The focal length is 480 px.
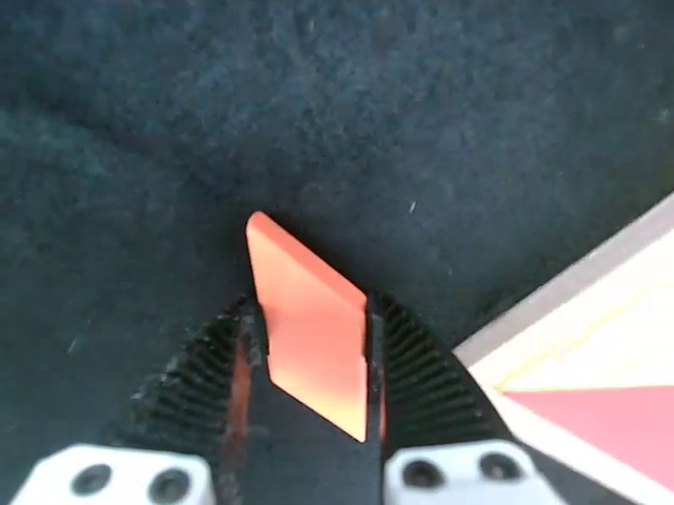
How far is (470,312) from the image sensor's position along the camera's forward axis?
0.122 metres

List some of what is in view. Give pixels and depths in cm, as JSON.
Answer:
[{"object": "orange parallelogram", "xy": [304, 322], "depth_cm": 11.5}]

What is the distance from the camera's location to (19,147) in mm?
95

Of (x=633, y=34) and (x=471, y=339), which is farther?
(x=471, y=339)

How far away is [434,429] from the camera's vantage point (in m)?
0.086

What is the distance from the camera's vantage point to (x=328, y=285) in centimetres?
10.8

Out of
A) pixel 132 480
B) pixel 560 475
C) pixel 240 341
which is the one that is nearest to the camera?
pixel 132 480

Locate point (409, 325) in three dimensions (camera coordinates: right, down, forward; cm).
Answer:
(1.8, 1.9, 11.2)

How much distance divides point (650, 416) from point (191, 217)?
0.446 feet

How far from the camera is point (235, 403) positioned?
0.309 ft

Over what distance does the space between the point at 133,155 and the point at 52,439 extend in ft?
0.373

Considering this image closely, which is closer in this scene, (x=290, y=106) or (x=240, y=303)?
(x=290, y=106)

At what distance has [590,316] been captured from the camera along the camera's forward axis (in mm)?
114

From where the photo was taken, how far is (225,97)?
9.1 cm

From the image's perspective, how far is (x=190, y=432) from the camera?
84 millimetres

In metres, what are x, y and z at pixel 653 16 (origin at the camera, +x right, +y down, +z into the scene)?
(0.056, -0.040, 0.082)

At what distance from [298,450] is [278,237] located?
8.8 cm
